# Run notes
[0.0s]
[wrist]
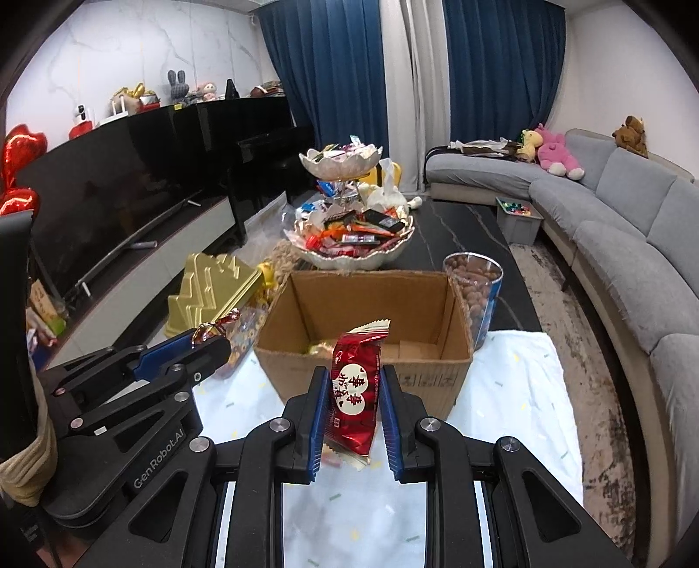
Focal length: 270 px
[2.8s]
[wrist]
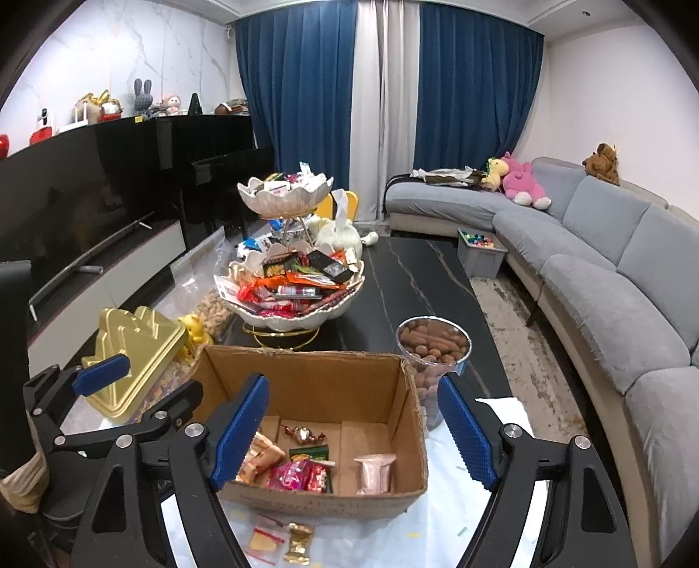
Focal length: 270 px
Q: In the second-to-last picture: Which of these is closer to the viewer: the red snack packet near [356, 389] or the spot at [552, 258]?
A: The red snack packet near [356, 389].
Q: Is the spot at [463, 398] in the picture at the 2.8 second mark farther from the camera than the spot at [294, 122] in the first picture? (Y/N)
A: N.
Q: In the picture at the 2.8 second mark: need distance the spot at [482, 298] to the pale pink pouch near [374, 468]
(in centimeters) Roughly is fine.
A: 131cm.
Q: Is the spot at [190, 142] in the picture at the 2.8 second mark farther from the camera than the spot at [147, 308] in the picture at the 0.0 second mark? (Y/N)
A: Y.
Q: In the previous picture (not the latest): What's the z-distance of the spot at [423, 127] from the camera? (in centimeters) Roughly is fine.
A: 202cm.
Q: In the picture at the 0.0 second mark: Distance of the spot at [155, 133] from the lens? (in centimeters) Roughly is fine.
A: 107cm.
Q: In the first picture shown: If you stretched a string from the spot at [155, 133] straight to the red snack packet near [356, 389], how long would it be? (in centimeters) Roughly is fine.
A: 188cm.
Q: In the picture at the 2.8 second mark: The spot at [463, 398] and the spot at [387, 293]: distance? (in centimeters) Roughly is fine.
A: 57cm.
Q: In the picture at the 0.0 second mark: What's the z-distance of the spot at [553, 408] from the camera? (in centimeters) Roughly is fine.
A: 31cm.
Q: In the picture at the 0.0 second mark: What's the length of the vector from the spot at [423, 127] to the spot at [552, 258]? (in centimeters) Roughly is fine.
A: 159cm.
